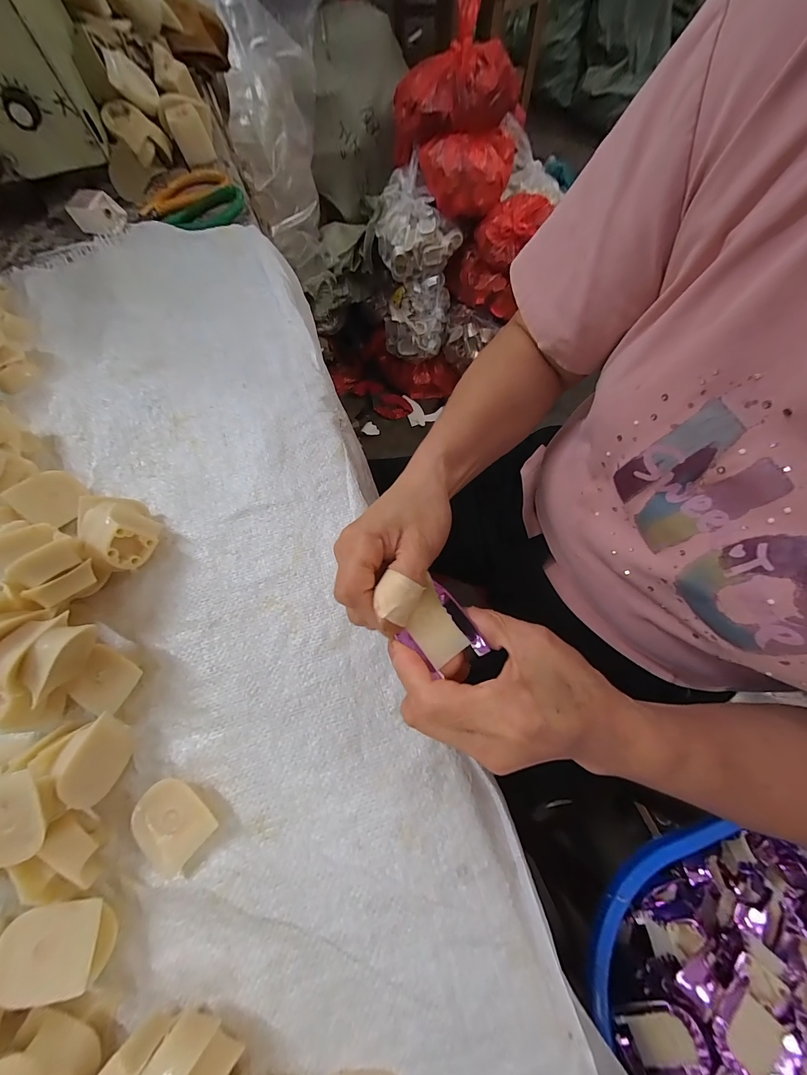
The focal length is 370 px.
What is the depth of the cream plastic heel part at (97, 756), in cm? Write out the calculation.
Edge pixels: (124, 723), (65, 806)
Physical size ≈ 6.4 cm
Size in the image = √((124 − 65)² + (806 − 723)²) = 102 px
Depth = focal length × physical size / size in the image = 370 × 6.4 / 102 = 23.2 cm
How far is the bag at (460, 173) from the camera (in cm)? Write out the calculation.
Edge pixels: (418, 160), (514, 160)
Physical size ≈ 22.6 cm
Size in the image = 514 − 418 = 96 px
Depth = focal length × physical size / size in the image = 370 × 22.6 / 96 = 87.1 cm
